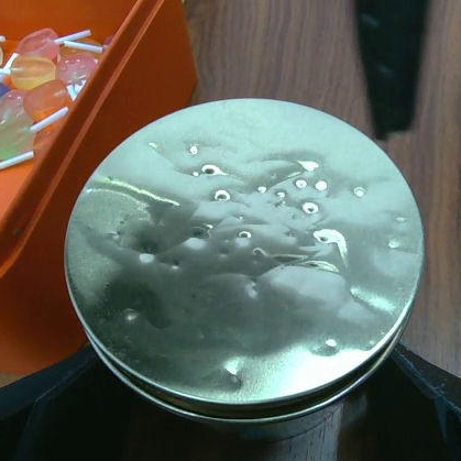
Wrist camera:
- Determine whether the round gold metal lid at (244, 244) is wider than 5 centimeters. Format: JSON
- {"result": true}
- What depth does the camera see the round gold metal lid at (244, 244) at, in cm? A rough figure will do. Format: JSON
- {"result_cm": 10}
